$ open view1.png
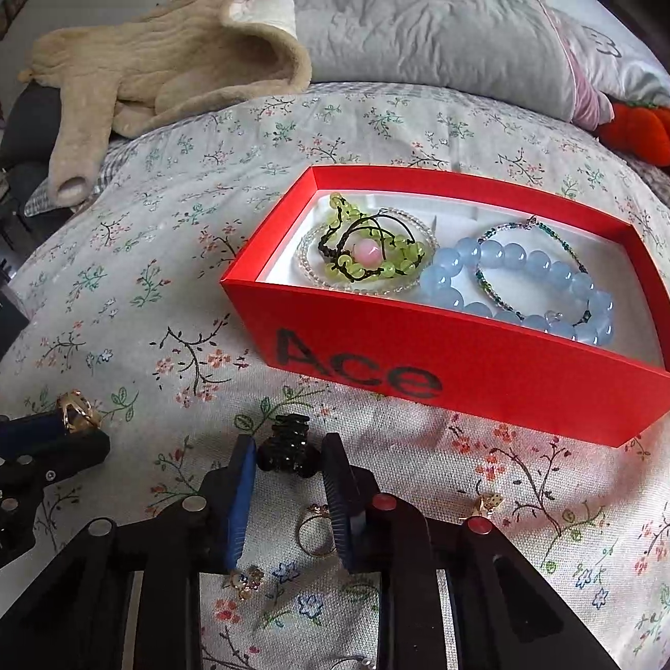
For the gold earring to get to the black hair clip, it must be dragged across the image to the left.
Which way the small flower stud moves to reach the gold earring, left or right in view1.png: right.
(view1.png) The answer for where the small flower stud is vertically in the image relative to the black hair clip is down.
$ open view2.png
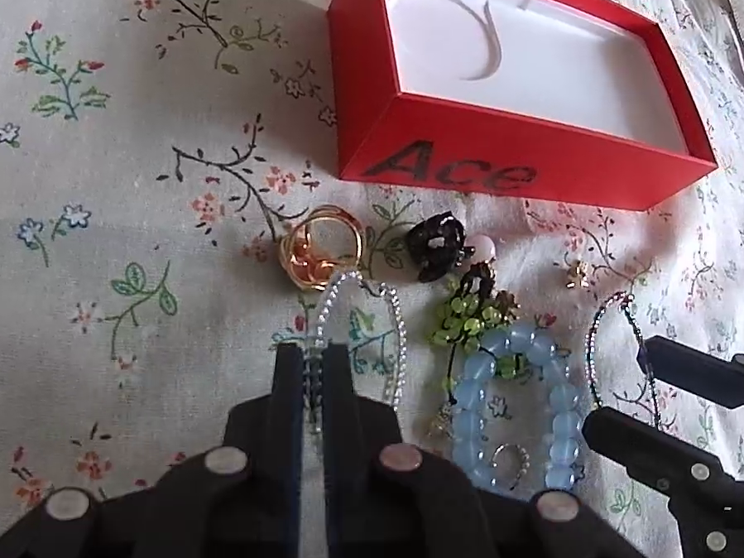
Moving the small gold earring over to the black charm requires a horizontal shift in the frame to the left.
